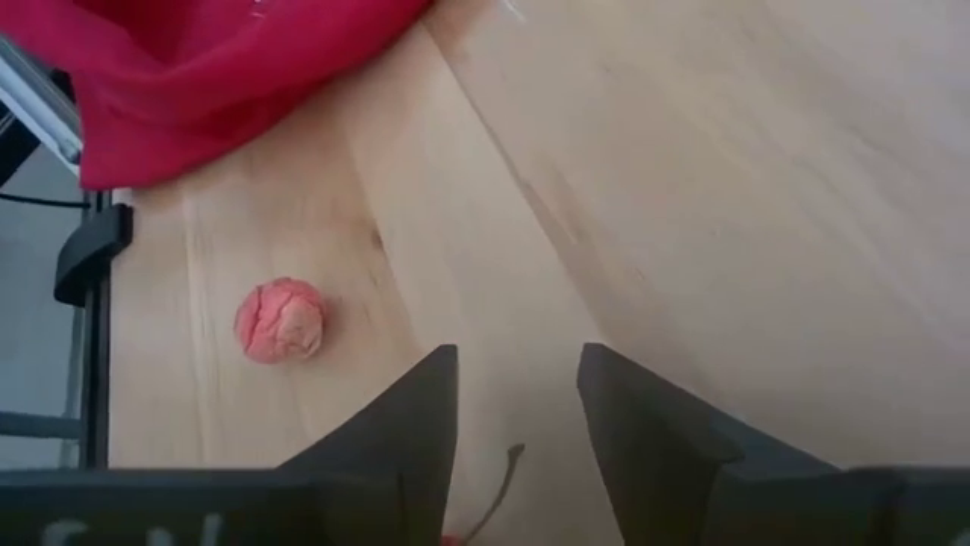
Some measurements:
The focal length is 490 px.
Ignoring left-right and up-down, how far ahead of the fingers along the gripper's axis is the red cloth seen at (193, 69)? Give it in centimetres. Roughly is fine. Roughly 8 cm.
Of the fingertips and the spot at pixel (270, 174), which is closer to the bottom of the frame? The fingertips.
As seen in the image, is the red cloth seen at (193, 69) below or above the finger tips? Above.
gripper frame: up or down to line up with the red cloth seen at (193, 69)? Up.
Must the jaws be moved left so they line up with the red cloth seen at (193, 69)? Yes.
